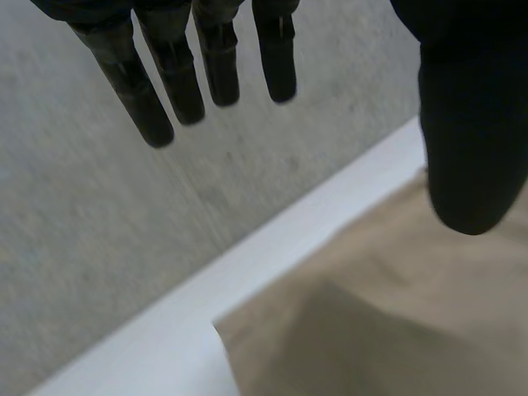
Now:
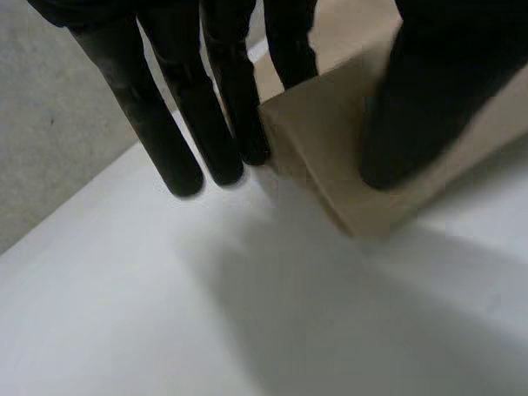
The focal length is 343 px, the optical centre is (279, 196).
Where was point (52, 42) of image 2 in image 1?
[104, 209]
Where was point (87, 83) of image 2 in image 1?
[125, 244]
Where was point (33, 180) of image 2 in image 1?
[54, 334]
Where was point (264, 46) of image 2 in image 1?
[293, 213]
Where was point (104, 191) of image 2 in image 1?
[116, 361]
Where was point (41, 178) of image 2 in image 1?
[62, 333]
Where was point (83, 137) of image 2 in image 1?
[110, 293]
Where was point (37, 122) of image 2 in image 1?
[73, 278]
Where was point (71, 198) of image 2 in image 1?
[85, 356]
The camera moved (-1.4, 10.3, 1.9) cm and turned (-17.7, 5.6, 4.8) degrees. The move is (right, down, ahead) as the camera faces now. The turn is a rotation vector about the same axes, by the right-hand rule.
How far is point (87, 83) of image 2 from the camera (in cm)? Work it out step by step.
In image 1: (125, 244)
Lens distortion: small
Corrected for the turn = (125, 244) rotated by (17.7, -5.6, -4.8) degrees = (83, 152)
Disparity in y = 152 - 83 = 69 px
Pixels from centre = 152 - 196 = -44 px
Depth = (focal length * move down - pixels from centre * move ahead) / disparity = (343 * 10.3 - (-44) * 1.9) / 69 = (3532.9 - (-83.6)) / 69 = 3616.5 / 69 = 52.4 cm
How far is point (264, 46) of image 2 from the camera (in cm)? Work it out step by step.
In image 1: (293, 213)
Lens distortion: small
Corrected for the turn = (293, 213) rotated by (17.7, -5.6, -4.8) degrees = (256, 105)
Disparity in y = 105 - 46 = 59 px
Pixels from centre = 105 - 196 = -91 px
Depth = (focal length * move down - pixels from centre * move ahead) / disparity = (343 * 10.3 - (-91) * 1.9) / 59 = (3532.9 - (-172.9)) / 59 = 3705.8 / 59 = 62.8 cm
